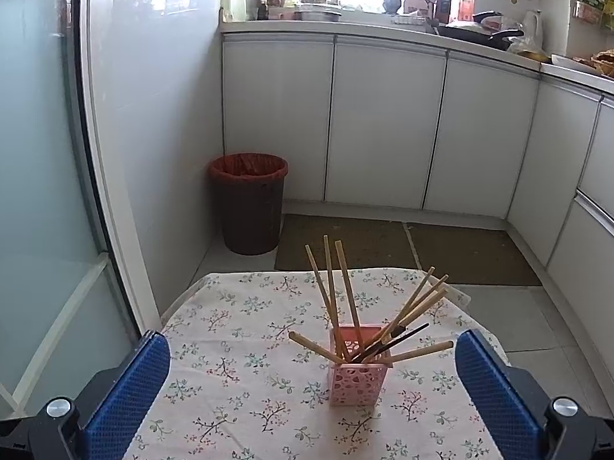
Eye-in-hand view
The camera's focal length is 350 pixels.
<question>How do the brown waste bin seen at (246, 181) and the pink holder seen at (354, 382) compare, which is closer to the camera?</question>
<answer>the pink holder</answer>
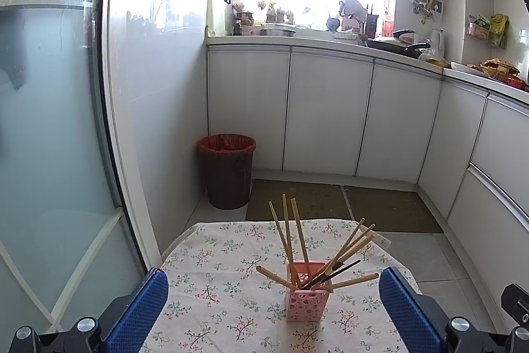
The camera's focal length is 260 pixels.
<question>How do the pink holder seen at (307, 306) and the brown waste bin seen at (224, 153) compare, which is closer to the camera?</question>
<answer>the pink holder</answer>
